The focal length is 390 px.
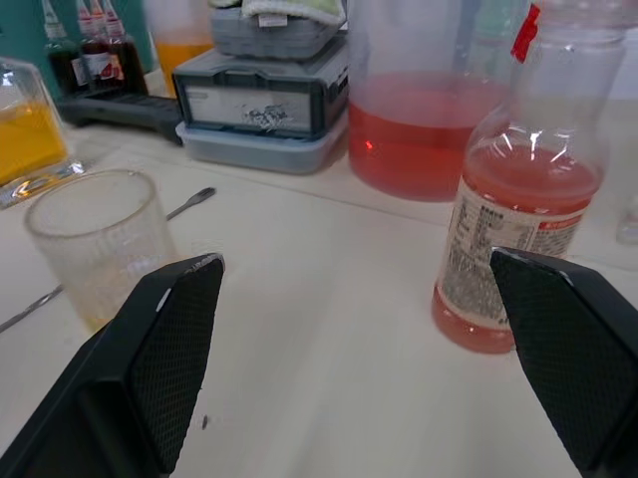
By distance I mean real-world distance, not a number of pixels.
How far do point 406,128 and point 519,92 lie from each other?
0.170 meters

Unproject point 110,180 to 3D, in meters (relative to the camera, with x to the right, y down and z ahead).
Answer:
(-0.129, -0.033, 0.240)

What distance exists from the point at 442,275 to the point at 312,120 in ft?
0.746

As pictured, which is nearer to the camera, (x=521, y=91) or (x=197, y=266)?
(x=197, y=266)

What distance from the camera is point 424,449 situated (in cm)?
19.3

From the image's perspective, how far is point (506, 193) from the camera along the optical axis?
18.0 cm

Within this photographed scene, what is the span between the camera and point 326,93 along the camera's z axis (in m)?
0.386

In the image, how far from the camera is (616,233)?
32.0cm

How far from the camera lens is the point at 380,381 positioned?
22.5 centimetres

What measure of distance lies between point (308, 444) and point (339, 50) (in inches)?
15.84

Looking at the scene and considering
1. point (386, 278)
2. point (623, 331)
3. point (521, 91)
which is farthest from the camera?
point (386, 278)

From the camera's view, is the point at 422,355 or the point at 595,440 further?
the point at 422,355

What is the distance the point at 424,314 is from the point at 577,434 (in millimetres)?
194

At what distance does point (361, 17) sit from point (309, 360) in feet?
0.881

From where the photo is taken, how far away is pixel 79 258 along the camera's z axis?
19.8cm

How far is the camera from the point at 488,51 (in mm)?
288

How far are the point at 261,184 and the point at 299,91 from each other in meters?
0.101

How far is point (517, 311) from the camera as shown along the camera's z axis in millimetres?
91

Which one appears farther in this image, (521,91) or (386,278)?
(386,278)

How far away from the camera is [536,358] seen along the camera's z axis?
0.083 meters

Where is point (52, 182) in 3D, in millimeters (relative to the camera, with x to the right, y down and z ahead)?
(-282, -54, 408)

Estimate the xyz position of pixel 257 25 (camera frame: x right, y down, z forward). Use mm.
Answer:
(-64, -215, 402)

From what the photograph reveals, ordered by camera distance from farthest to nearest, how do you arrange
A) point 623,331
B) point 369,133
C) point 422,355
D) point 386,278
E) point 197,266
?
point 369,133
point 386,278
point 422,355
point 197,266
point 623,331
